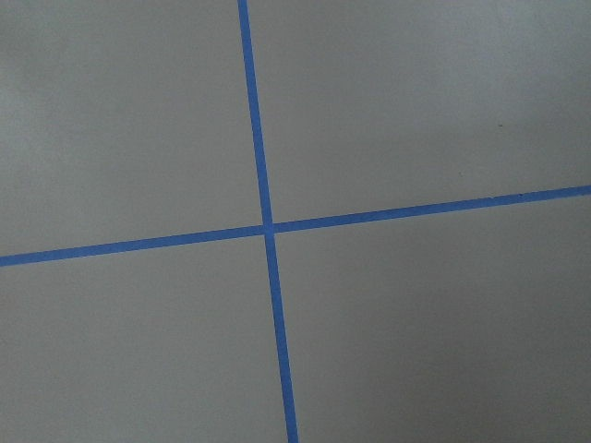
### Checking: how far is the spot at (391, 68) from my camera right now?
Roughly 0.463 m.

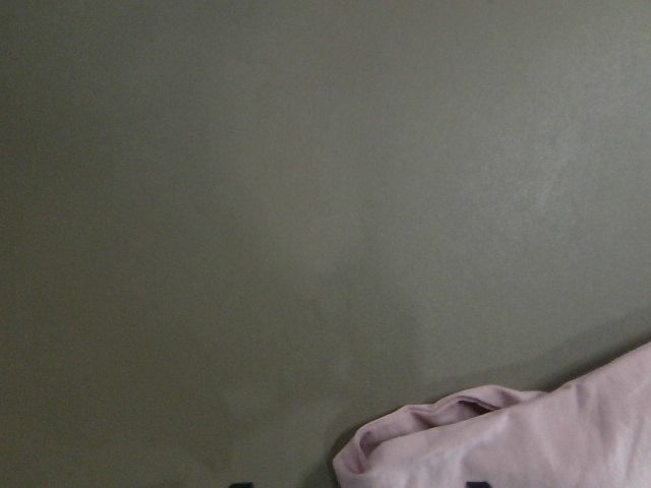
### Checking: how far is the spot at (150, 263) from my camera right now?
Roughly 0.179 m.

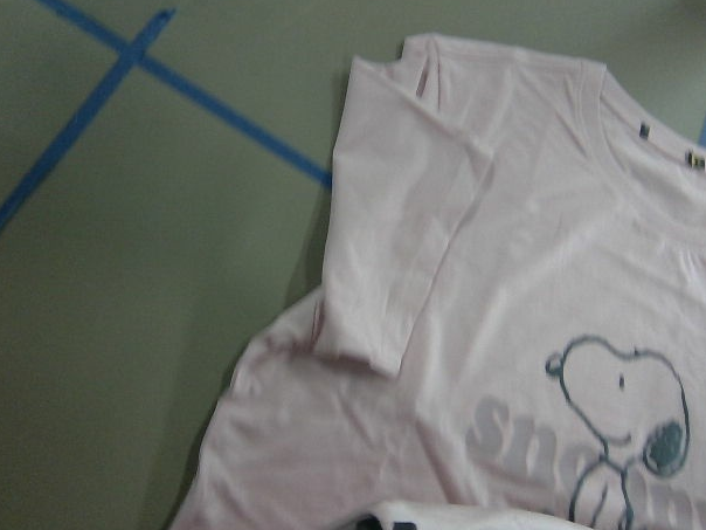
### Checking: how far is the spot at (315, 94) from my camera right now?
Roughly 0.368 m.

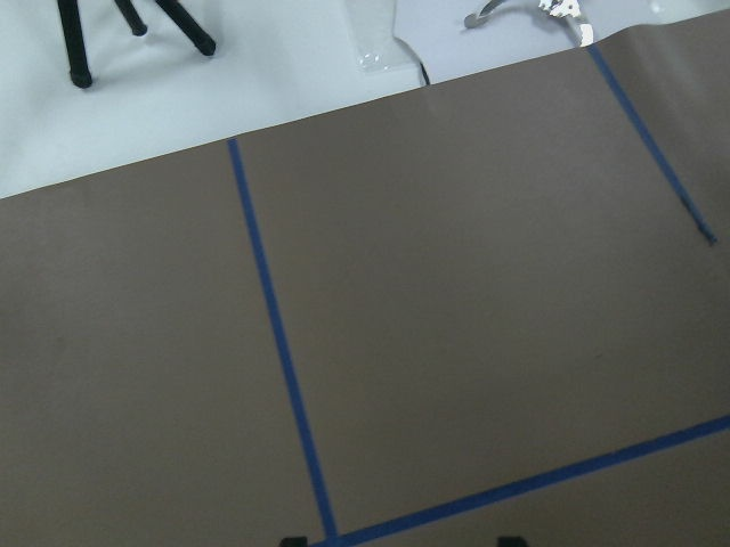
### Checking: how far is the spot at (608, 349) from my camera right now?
Roughly 0.454 m.

